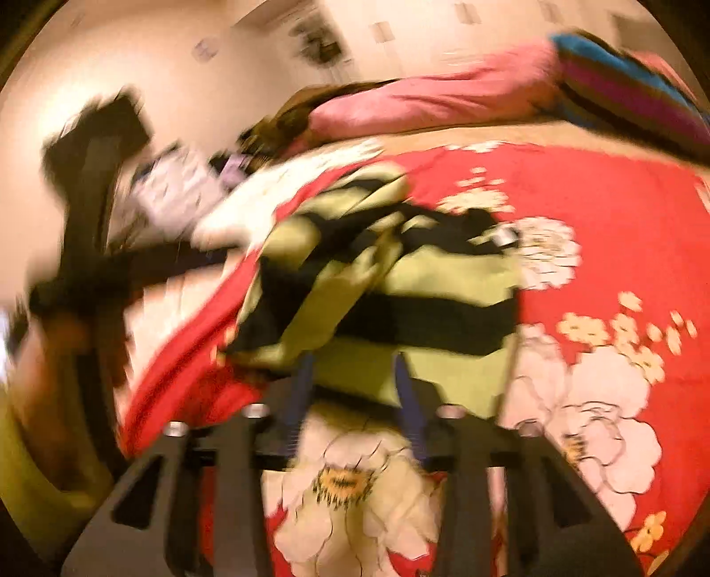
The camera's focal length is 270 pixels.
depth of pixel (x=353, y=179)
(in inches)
10.2 in

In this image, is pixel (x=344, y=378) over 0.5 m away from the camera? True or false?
false

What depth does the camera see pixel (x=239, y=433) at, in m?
0.067 m

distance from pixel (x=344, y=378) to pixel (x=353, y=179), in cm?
18.9 cm

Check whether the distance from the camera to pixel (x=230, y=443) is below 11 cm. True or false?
true

